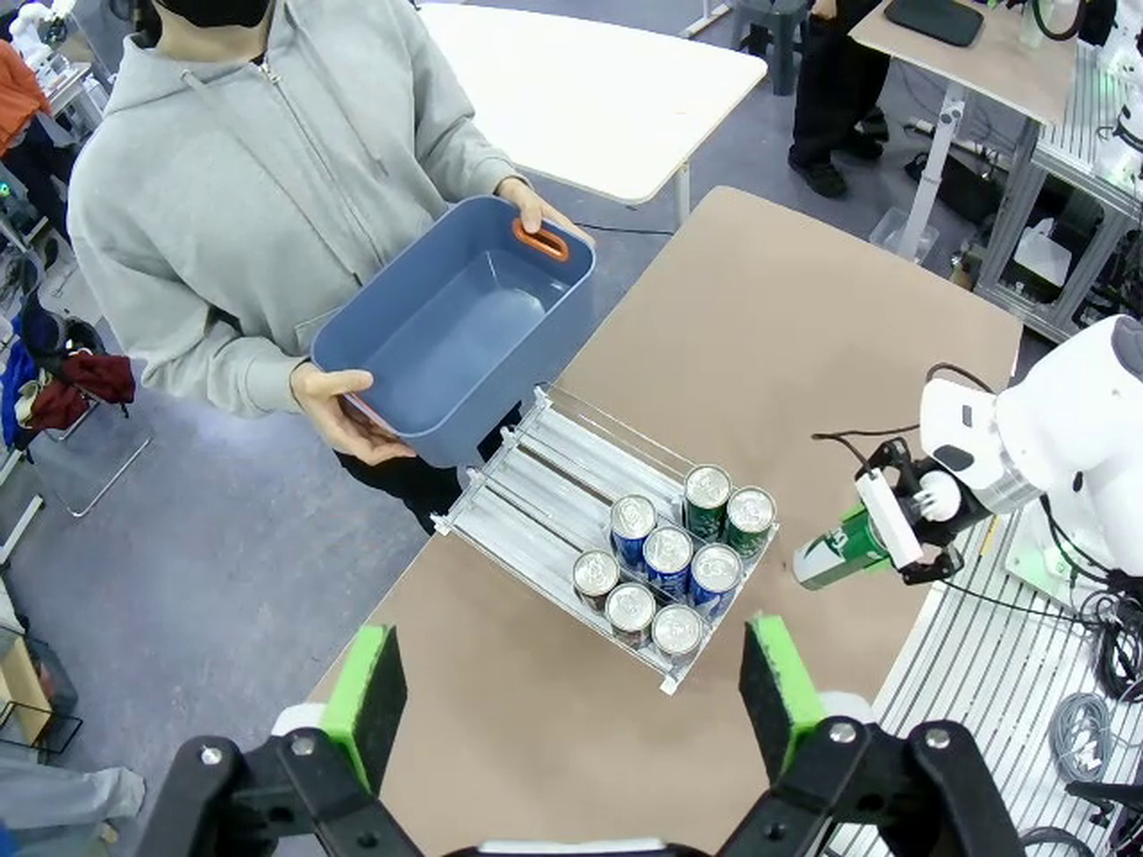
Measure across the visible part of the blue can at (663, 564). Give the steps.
Actual span ≈ 4.6 cm
Edges: (645, 564), (690, 564)
Span in the image = 690 − 645 = 45 px
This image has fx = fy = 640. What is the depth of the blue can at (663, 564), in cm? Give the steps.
Distance from the camera = focal length × actual span ÷ span in the image = 640 × 4.6 ÷ 45 = 65.4 cm
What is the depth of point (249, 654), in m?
1.701
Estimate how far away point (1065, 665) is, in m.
0.733
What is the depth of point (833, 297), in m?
0.939
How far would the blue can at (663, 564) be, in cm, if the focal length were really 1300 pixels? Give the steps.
Distance from the camera = focal length × actual span ÷ span in the image = 1300 × 4.6 ÷ 45 = 132.9 cm
